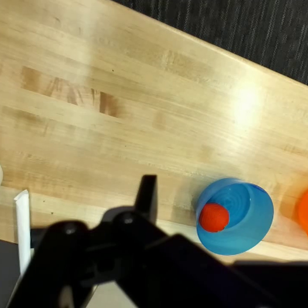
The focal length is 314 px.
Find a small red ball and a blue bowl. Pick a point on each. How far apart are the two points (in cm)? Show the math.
Small red ball: pixel (214, 217), depth ≈ 44.8 cm
Blue bowl: pixel (250, 227), depth ≈ 50.0 cm
Gap across the image ≈ 6.7 cm
Depth gap = 50.0 - 44.8 = 5.2 cm
Distance = sqrt(gap across the image^2 + depth gap^2) = sqrt(6.7^2 + 5.2^2) = 8.5 cm
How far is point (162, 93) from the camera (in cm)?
41.6
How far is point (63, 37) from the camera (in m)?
0.37
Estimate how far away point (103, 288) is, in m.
0.49
